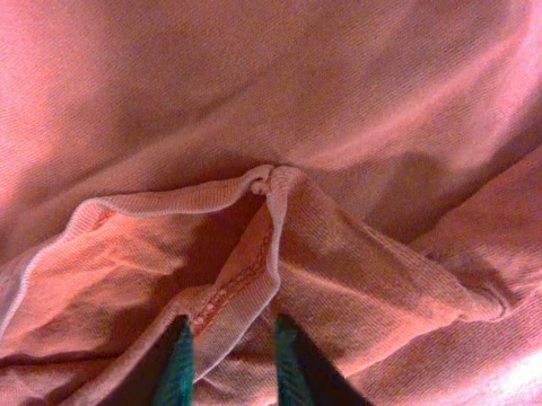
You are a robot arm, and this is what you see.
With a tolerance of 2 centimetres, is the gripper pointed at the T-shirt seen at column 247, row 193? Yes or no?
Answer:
no
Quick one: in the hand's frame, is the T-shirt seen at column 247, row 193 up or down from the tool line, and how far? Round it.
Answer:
In the gripper's frame, the vertical correction needed to align with the T-shirt seen at column 247, row 193 is 3 centimetres up.
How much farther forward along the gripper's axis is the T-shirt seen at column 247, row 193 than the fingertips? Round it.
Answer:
Counting only the direction the gripper points, the T-shirt seen at column 247, row 193 is ahead of the jaw tips by 2 centimetres.
